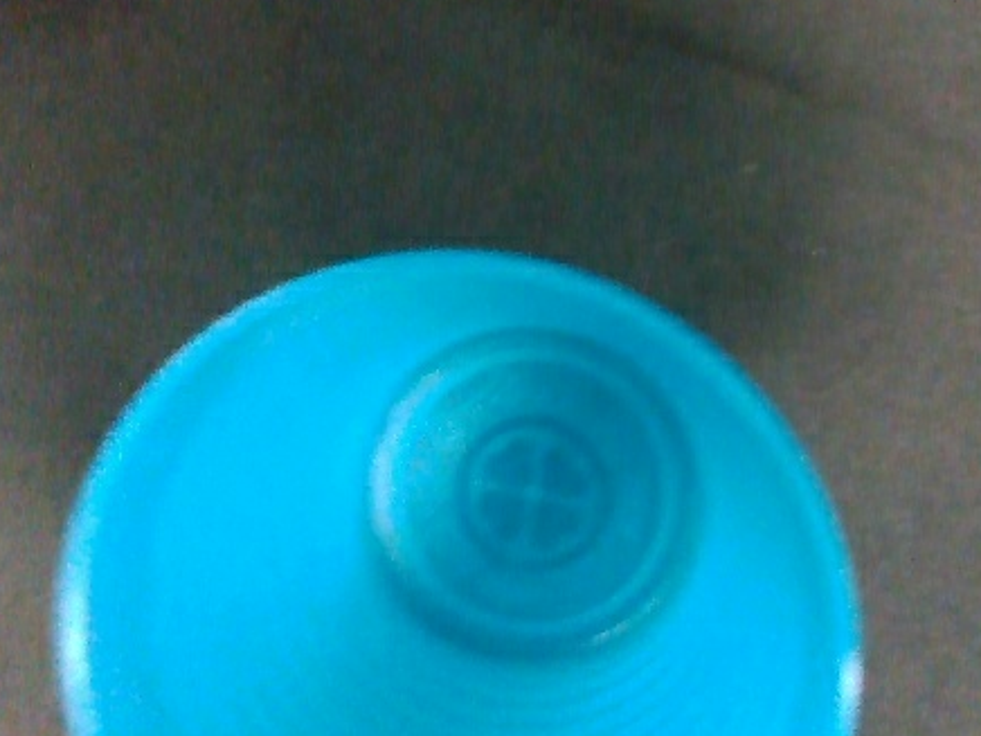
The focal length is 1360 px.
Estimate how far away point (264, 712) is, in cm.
16.2
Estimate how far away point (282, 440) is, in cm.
17.4
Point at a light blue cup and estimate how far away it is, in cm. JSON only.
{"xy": [448, 523], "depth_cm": 21.5}
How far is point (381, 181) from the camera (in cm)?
21.8
